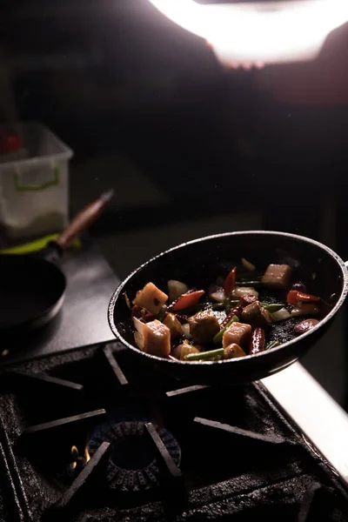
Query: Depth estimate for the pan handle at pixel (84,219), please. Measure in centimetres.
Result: about 156.2 centimetres
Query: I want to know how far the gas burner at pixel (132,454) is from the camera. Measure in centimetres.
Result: about 110.5 centimetres
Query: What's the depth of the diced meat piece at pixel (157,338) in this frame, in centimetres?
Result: about 98.3 centimetres
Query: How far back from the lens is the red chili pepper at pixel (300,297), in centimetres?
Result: about 104.0 centimetres
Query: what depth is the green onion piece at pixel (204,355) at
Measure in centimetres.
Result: about 99.5 centimetres
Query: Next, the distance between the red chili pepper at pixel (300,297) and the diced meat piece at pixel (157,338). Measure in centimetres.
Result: about 17.9 centimetres
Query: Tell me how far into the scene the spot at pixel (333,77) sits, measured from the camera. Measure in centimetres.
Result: about 129.6 centimetres
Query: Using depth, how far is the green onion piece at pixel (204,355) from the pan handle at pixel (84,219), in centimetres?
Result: about 62.3 centimetres
